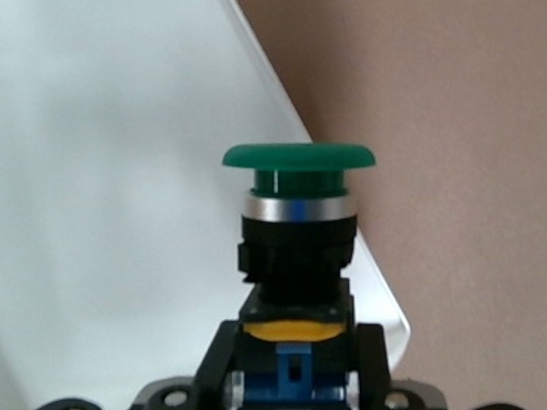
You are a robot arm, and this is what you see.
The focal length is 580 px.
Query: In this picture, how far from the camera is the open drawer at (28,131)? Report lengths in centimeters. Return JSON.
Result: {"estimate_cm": 26.8}
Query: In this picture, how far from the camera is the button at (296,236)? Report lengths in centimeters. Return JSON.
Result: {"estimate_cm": 13.6}
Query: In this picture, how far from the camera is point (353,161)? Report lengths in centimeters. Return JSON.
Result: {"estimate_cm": 13.3}
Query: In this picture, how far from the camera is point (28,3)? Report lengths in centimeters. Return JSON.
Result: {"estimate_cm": 25.6}
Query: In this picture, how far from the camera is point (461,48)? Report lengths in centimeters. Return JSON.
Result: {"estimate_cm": 29.4}
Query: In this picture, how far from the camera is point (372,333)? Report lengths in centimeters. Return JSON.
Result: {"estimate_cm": 15.1}
